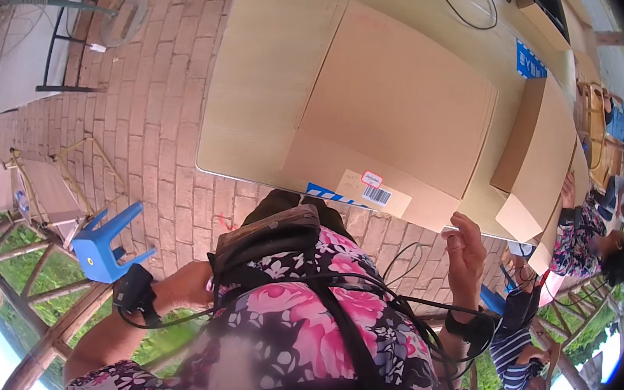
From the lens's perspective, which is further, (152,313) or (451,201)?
(451,201)

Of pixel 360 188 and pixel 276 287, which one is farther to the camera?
pixel 360 188

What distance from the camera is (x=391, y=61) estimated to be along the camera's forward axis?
339 millimetres

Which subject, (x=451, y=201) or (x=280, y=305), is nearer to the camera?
(x=280, y=305)

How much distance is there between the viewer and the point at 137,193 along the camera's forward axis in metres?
1.26

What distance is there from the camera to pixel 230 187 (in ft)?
4.09

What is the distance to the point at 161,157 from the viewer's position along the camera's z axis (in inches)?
47.23

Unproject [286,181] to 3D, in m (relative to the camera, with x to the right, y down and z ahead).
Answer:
(-0.049, -0.027, 0.459)

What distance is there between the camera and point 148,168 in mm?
1216

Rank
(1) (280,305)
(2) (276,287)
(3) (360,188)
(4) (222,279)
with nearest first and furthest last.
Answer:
(1) (280,305) < (2) (276,287) < (4) (222,279) < (3) (360,188)

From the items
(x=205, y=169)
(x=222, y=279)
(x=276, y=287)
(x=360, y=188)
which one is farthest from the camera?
(x=205, y=169)

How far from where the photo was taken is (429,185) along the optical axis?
1.362 ft

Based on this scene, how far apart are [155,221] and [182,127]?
654mm

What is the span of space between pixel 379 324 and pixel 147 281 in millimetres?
292

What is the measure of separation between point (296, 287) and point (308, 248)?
0.344 ft

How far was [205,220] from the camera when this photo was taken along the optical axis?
129.9 centimetres

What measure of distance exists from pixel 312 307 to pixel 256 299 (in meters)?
0.06

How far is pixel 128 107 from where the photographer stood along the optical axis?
1.08 m

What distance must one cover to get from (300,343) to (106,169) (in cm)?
176.8

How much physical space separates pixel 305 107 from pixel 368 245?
46.05 inches

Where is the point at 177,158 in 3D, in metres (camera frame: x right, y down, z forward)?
(-0.758, -0.204, 1.200)

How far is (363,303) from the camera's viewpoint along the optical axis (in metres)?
0.25

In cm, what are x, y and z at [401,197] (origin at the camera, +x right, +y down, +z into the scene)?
(16.6, 0.6, 42.5)
